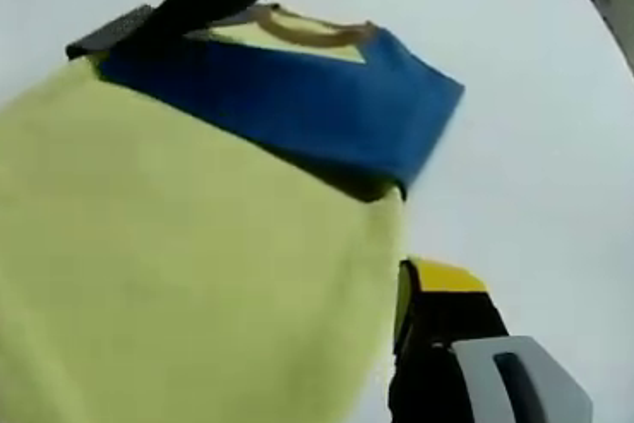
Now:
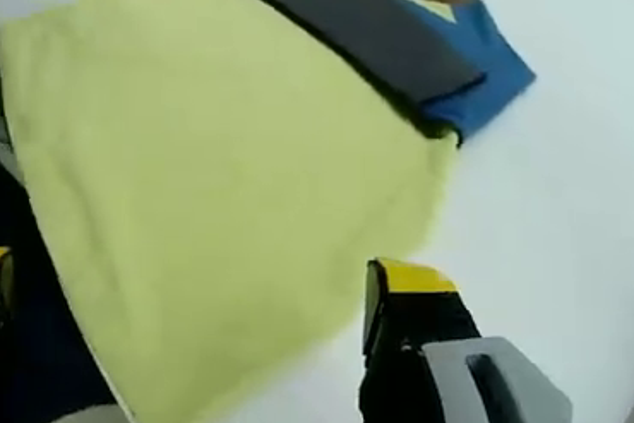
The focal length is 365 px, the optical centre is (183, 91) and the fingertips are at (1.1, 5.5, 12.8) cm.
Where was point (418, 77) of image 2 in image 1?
[340, 137]
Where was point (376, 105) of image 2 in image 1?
[302, 182]
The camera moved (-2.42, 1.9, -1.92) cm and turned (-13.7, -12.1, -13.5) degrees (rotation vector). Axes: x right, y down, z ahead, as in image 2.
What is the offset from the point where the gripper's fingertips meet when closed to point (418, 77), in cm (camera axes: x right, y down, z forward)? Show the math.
Same point in image 1: (340, 137)
Lens distortion: too large to triangulate
Depth by eye ≈ 22.4 cm
Right of the camera ≈ 17.0 cm
Down from the camera ≈ -1.0 cm
Offset = (right, down, depth) − fingertips = (17.0, -1.0, 22.4) − (1.1, 5.5, 12.8) = (15.9, -6.5, 9.6) cm
Would the fingertips close on that exact spot? no
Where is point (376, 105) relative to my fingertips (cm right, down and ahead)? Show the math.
Same point in image 1: (302, 182)
Lens distortion: too large to triangulate
Depth by eye ≈ 22.5 cm
Right of the camera ≈ 13.2 cm
Down from the camera ≈ 0.9 cm
Offset = (right, down, depth) − fingertips = (13.2, 0.9, 22.5) − (1.1, 5.5, 12.8) = (12.1, -4.6, 9.7) cm
Would the fingertips close on that exact spot? no
